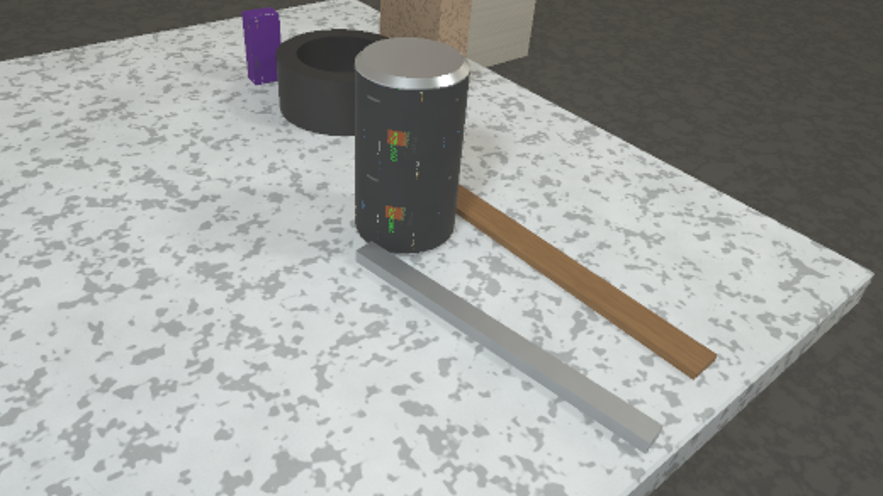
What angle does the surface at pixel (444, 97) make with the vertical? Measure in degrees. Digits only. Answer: 0
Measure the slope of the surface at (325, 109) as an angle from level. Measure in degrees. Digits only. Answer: 90
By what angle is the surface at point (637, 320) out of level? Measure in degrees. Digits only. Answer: 1
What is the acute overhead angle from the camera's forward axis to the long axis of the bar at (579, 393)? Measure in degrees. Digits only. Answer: 52
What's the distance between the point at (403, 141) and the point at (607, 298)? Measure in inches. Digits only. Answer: 6.0
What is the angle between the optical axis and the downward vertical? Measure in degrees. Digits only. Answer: 52
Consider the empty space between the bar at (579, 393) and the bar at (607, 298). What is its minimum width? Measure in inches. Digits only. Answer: 1.8
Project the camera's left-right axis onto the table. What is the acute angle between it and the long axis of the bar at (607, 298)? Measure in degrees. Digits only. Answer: 48
